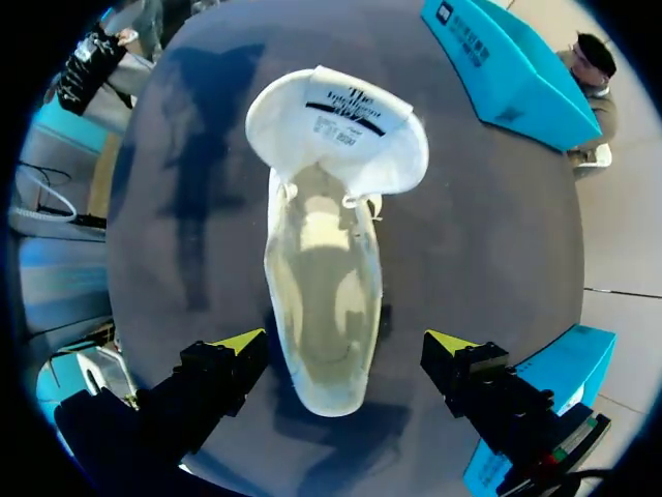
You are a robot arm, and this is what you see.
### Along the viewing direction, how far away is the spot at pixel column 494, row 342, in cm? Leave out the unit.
24.6

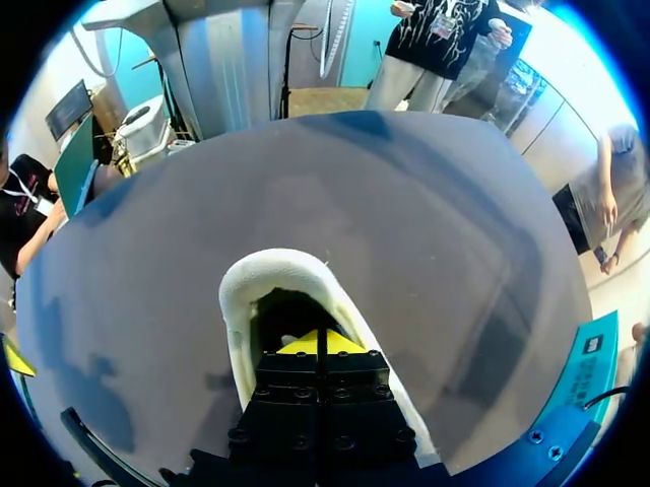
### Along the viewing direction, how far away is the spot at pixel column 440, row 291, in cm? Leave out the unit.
20.2

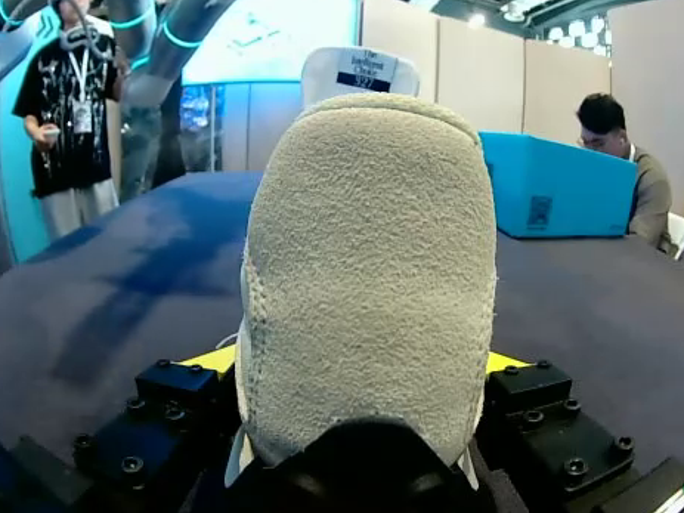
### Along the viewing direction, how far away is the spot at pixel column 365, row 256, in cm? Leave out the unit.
6.9

